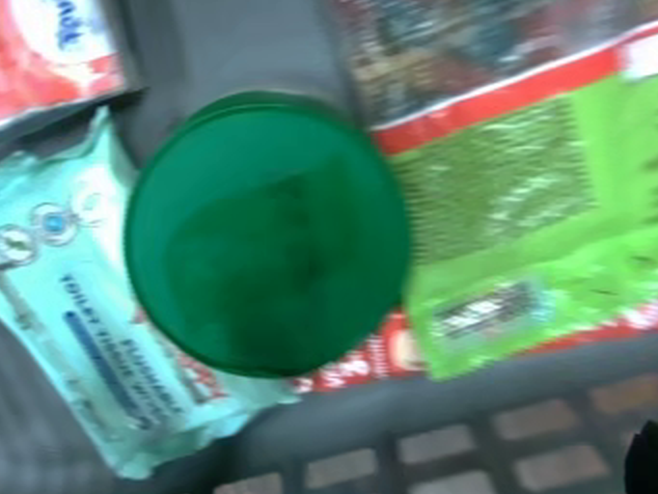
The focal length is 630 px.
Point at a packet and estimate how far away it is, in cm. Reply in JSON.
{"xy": [24, 236], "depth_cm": 19.2}
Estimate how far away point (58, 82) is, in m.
0.18
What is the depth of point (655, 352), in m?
0.23
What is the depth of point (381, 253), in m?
0.17
